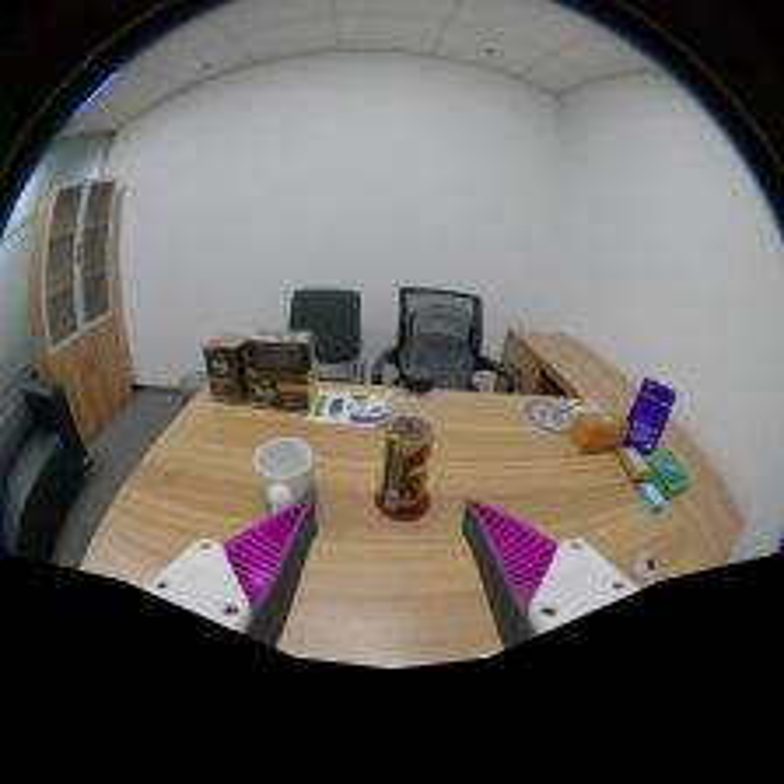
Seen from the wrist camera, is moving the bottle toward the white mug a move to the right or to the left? left
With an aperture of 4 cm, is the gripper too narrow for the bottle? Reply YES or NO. YES
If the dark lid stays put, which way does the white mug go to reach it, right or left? right
